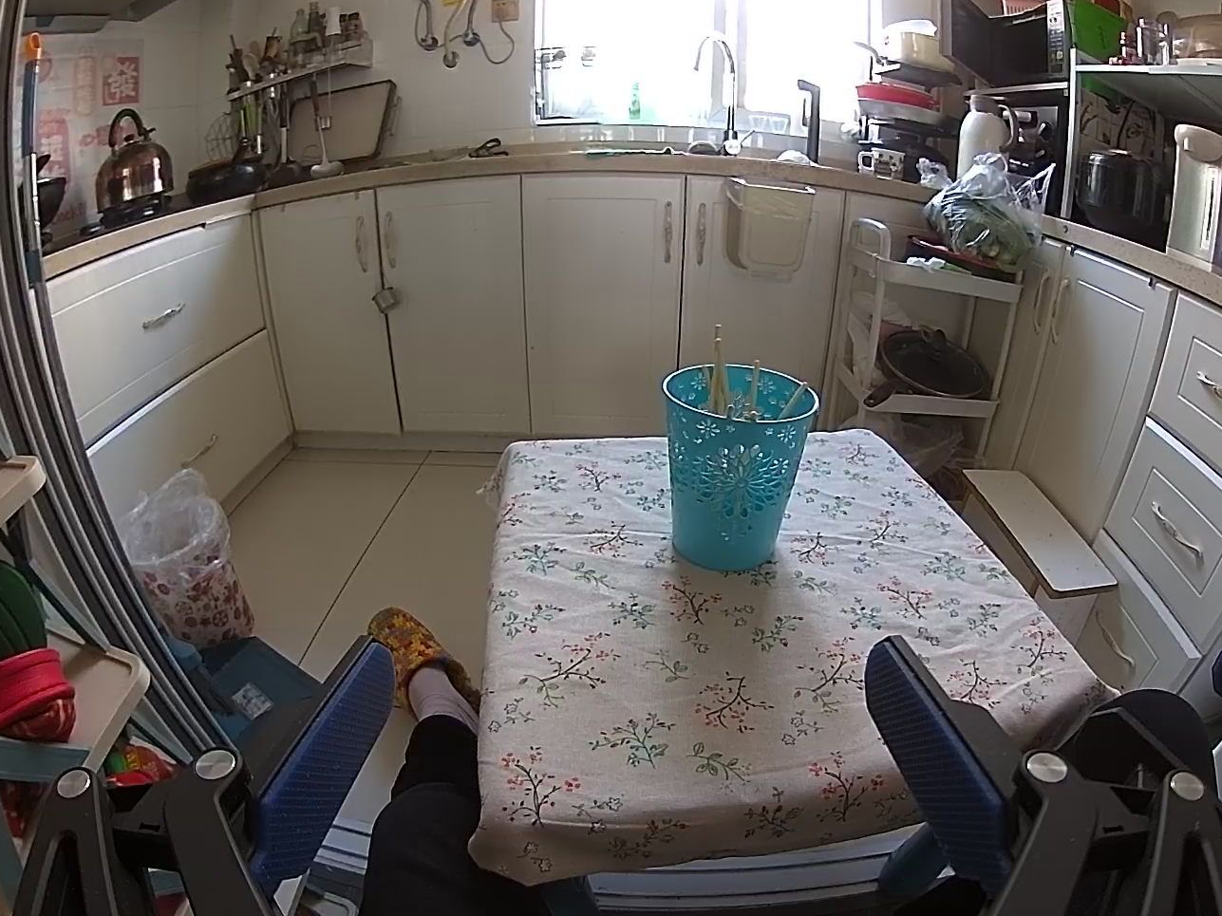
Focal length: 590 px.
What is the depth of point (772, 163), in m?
1.138
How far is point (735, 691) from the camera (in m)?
0.404
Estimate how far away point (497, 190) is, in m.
1.202
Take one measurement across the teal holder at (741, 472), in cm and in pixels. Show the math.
True size ~ 19.2 cm
Edges: (738, 365), (751, 569)
Size in pixels = sqrt((751 - 738)**2 + (569 - 365)**2) = 204 px
